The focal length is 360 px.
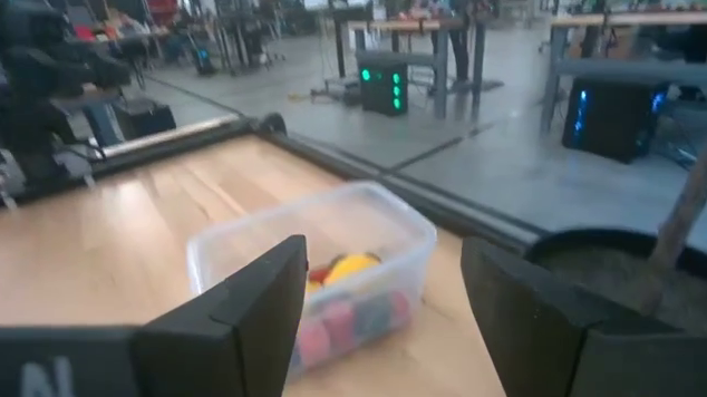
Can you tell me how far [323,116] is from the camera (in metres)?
3.715

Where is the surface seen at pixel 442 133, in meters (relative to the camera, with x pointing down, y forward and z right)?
(-0.548, 3.028, 0.742)

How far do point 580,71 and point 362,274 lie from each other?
8.705 feet

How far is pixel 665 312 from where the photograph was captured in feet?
0.576

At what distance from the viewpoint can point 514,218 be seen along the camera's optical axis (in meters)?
1.877

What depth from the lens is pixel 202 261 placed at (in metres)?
0.294

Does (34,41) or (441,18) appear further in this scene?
(441,18)

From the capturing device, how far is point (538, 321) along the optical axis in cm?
7.2

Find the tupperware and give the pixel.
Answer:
[319,269]

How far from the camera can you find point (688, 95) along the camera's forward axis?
7.603ft

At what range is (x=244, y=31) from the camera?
188.69 inches

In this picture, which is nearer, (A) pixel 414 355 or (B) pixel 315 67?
(A) pixel 414 355

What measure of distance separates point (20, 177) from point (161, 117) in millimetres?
2137

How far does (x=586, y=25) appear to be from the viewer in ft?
6.760

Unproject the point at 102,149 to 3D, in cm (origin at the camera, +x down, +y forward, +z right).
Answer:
(-8.9, 65.7, -46.1)

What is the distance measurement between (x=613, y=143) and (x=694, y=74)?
508 millimetres

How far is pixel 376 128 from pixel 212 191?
2.815m

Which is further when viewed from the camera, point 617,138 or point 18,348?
point 617,138
